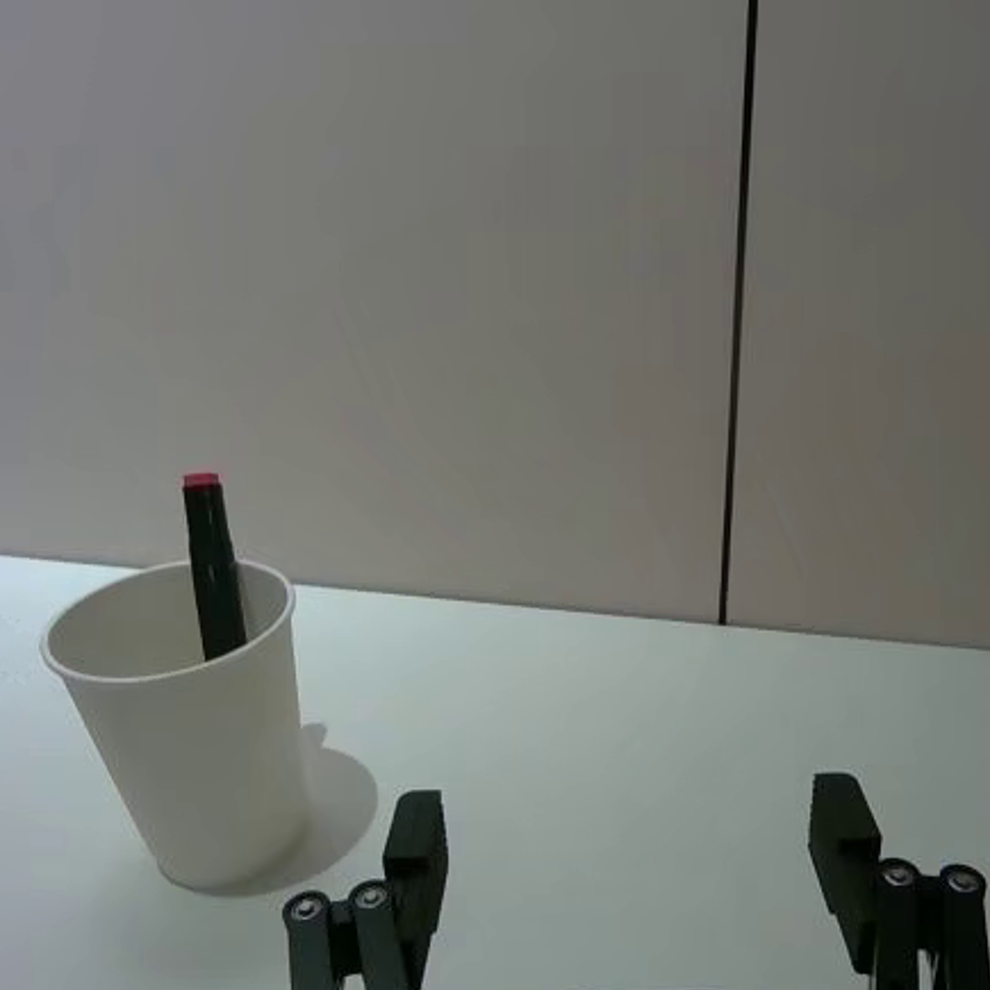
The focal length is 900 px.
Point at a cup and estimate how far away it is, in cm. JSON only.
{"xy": [190, 720], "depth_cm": 31.7}
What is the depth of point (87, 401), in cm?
56.2
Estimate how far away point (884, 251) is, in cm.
43.5
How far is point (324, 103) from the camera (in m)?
0.45
